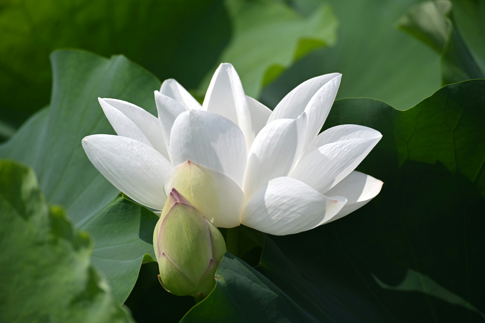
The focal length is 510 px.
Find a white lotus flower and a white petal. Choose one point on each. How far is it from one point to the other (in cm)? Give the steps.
White lotus flower: at (240, 155), depth ≈ 34.8 cm
White petal: at (288, 207), depth ≈ 33.5 cm
Offset in the image plane ≈ 4.7 cm
Depth offset = 34.8 − 33.5 = 1.3 cm
Distance = √(offset in the image plane² + depth offset²) = √(4.7² + 1.3²) = 4.9 cm
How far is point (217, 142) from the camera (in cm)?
33.6
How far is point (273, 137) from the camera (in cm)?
34.2
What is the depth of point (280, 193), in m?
0.335
